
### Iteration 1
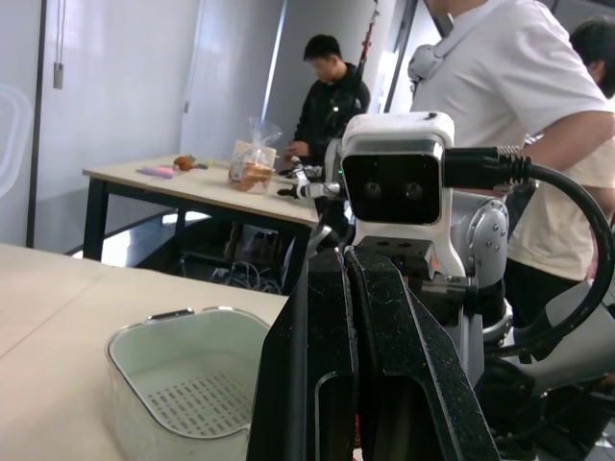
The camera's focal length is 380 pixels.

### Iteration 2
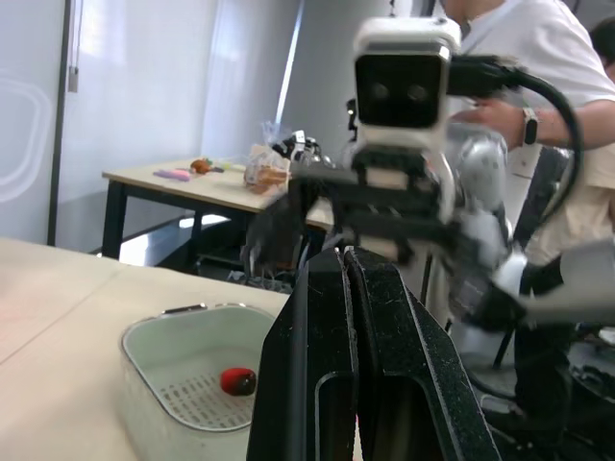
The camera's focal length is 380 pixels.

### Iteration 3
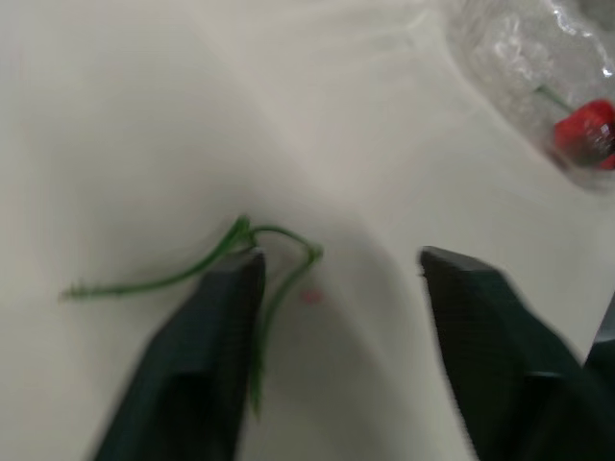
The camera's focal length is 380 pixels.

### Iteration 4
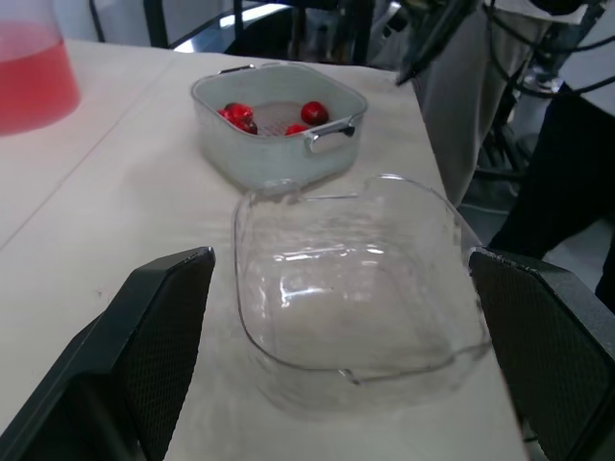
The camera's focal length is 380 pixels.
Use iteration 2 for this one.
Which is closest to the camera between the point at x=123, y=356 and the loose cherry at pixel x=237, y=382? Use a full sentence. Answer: From the camera's viewpoint, the closer of the point at x=123, y=356 and the loose cherry at pixel x=237, y=382 is the point at x=123, y=356.
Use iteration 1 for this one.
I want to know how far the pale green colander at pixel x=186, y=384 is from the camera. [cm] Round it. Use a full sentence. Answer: The distance between the camera and the pale green colander at pixel x=186, y=384 comes out to 36 centimetres.
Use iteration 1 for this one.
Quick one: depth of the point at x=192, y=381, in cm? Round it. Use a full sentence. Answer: The camera is separated from the point at x=192, y=381 by 36 centimetres.
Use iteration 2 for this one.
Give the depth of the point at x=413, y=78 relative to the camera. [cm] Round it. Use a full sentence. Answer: The point at x=413, y=78 appears at a camera distance of 17 centimetres.
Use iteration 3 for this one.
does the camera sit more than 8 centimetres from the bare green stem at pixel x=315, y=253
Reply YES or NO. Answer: YES.
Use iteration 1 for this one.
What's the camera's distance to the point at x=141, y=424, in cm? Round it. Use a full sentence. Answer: The estimated depth of the point at x=141, y=424 from the camera is 26 centimetres.
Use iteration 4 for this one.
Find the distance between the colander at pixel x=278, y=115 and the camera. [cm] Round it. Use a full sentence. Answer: The colander at pixel x=278, y=115 is at a depth of 45 centimetres.
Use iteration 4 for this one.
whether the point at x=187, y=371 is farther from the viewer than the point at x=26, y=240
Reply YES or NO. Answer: NO.
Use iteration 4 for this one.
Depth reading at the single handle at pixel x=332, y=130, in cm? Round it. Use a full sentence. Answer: From the lens, the single handle at pixel x=332, y=130 is about 36 centimetres away.
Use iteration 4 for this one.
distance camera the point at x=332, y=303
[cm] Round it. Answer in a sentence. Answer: The distance between the camera and the point at x=332, y=303 comes out to 29 centimetres.
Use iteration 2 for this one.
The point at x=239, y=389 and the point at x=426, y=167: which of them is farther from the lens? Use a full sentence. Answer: Given the point at x=239, y=389 and the point at x=426, y=167, the farther one from the lens is the point at x=239, y=389.
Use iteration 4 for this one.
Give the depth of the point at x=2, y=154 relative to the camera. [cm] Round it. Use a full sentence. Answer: From where the picture was taken, the point at x=2, y=154 is about 41 centimetres away.
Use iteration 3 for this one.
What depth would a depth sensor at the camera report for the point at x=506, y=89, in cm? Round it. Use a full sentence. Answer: The point at x=506, y=89 appears at a camera distance of 22 centimetres.
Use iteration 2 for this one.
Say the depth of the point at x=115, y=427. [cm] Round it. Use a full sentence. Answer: Relative to the camera, the point at x=115, y=427 sits at a depth of 31 centimetres.
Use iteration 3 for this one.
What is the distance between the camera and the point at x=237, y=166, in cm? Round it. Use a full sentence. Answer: Seen from the camera, the point at x=237, y=166 lies at a depth of 12 centimetres.
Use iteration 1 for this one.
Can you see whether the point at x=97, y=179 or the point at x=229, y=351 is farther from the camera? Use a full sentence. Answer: Between the point at x=97, y=179 and the point at x=229, y=351, the one lying at greater depth is the point at x=97, y=179.
